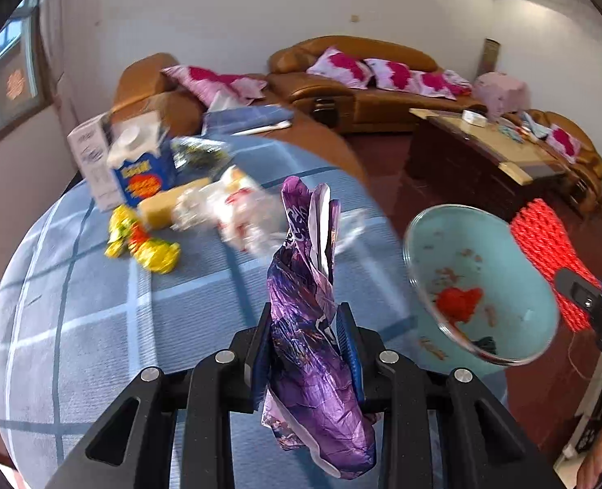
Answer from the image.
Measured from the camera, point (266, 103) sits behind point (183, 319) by 1202 mm.
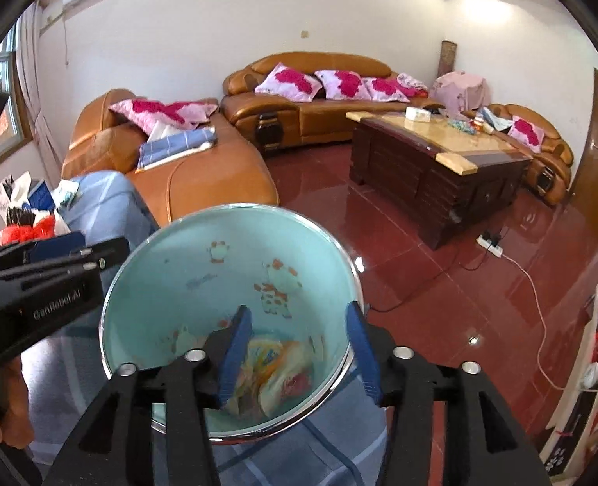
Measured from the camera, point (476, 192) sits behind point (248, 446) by 646 mm.
